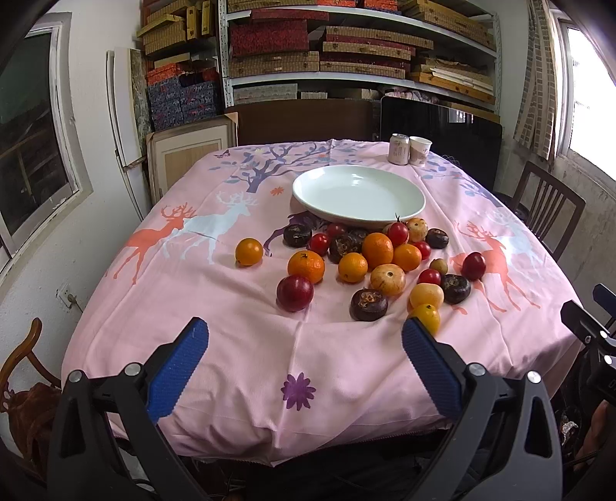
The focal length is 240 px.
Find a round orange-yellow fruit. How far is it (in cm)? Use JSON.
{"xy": [354, 265], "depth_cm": 28.0}
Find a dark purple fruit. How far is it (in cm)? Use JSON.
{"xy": [369, 305], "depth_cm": 24.1}
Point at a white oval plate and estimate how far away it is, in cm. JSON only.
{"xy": [358, 195], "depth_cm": 46.5}
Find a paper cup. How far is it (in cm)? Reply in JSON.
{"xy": [420, 147], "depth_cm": 59.8}
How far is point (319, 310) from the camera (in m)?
0.263
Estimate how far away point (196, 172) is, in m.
0.620
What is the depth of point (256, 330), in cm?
23.7
